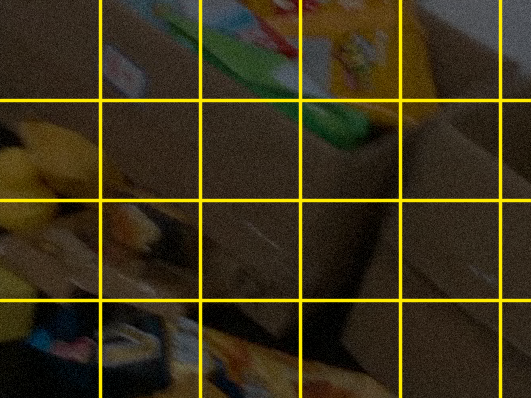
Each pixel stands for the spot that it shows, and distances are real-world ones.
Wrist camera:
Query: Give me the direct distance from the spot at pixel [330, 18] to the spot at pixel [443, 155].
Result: 199 millimetres
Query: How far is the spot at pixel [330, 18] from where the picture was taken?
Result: 670 millimetres
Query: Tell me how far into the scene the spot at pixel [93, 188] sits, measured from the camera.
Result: 621 millimetres
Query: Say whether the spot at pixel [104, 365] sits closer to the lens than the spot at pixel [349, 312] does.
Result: yes
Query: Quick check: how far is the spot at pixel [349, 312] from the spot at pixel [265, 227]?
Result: 99 millimetres
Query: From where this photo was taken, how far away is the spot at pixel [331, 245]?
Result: 566 millimetres
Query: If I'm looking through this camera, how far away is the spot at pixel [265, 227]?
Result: 573 millimetres
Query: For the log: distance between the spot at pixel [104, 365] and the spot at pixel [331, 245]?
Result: 155 millimetres
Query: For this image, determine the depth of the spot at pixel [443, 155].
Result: 504 millimetres
